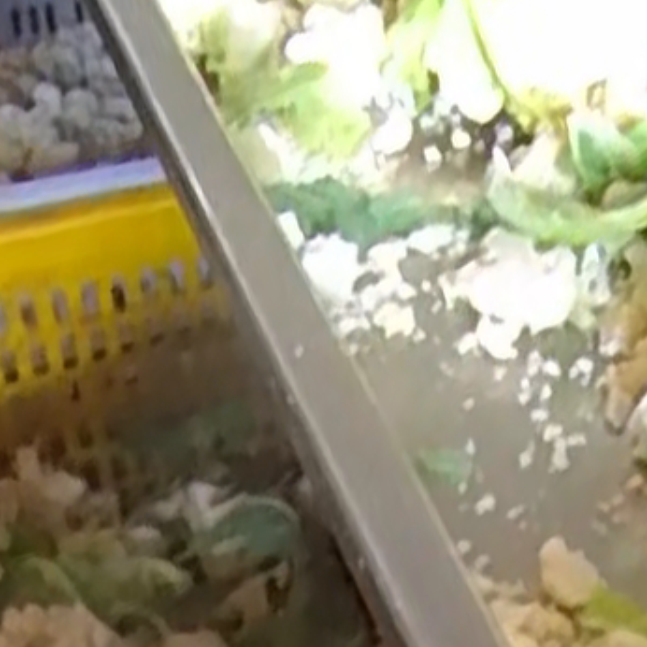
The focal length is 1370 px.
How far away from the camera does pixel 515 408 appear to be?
0.424 metres

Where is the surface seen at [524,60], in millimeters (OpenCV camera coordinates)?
(72, -94, 495)

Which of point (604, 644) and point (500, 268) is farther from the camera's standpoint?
point (500, 268)

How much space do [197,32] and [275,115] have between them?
54mm

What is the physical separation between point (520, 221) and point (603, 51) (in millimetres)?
87

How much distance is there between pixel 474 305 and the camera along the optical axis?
1.469 ft

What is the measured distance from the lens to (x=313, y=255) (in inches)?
17.87

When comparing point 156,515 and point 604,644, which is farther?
point 156,515

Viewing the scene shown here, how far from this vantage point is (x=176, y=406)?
2.687ft

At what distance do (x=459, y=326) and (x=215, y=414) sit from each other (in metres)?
0.391

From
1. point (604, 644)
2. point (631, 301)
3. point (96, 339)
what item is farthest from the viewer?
point (96, 339)

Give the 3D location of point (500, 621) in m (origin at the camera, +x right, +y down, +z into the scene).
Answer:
(0.047, 0.079, 0.358)

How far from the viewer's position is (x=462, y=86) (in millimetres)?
506

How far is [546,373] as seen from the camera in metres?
0.434

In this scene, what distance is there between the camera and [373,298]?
0.453 meters

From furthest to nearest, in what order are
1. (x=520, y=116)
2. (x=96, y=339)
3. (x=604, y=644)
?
(x=96, y=339) → (x=520, y=116) → (x=604, y=644)

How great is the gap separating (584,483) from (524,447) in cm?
2.2

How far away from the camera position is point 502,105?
0.511 meters

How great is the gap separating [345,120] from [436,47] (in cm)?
4.3

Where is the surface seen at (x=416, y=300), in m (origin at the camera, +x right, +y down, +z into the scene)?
(0.031, -0.008, 0.455)

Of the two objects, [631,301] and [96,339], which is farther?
[96,339]

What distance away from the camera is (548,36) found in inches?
19.53

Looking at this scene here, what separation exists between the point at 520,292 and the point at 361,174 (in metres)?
0.093
